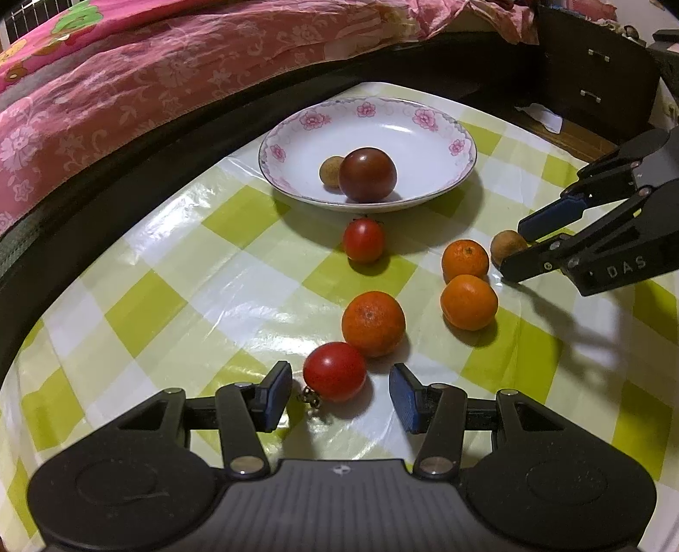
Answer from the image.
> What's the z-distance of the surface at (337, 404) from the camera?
156 mm.
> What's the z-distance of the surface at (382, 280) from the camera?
205 mm.
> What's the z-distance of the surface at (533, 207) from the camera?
237 mm.
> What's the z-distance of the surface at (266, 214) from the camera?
252 mm.
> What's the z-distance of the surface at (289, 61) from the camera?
306 mm.
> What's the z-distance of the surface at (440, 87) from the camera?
553 mm.
